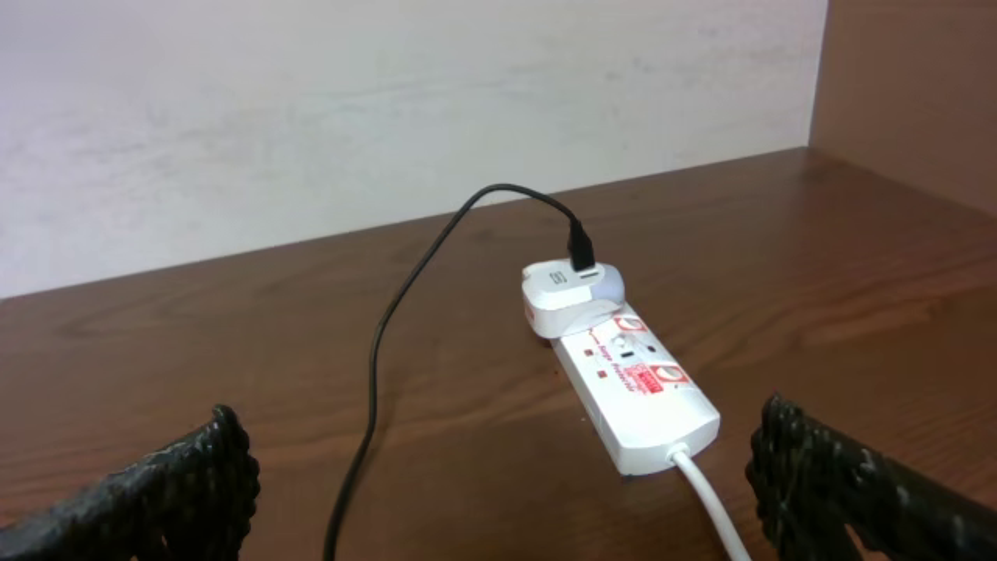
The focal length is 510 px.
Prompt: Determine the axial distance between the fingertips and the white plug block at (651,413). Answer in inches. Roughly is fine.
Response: about 6 inches

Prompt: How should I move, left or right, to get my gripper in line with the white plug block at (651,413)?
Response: right

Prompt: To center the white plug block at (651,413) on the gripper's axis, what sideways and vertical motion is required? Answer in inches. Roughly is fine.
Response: right by 3 inches; down by 4 inches

